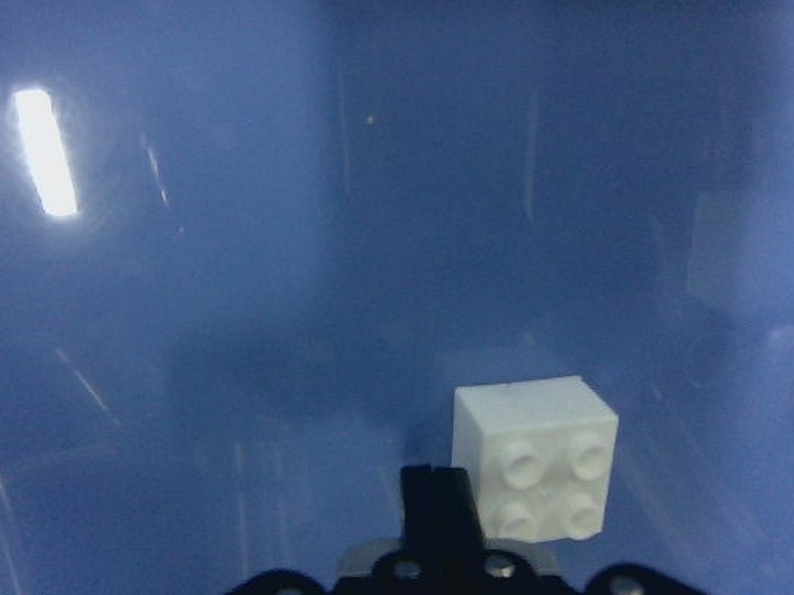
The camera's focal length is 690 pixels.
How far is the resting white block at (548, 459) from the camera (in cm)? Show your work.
Real size ≈ 3.6 cm
Edge pixels: (452, 459), (612, 459)
Size in the image = 612 - 452 = 160 px
Depth = focal length · real size / size in the image = 690 · 3.6 / 160 = 15.5 cm
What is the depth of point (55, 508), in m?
0.152
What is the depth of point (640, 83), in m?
0.149
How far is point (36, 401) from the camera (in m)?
0.144
